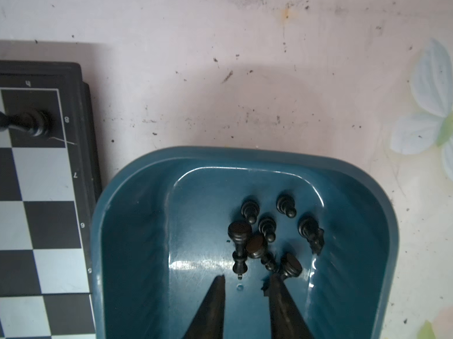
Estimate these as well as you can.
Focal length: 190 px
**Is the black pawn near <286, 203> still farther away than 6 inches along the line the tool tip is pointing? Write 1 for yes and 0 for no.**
0

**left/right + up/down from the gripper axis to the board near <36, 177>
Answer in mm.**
145 millimetres left, then 25 millimetres up

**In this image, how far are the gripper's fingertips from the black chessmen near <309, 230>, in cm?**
8.1 centimetres

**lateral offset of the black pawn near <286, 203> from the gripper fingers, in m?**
0.034 metres right

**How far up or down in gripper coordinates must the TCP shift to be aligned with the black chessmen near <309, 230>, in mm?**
20 millimetres down

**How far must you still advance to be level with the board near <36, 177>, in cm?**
6.1 centimetres

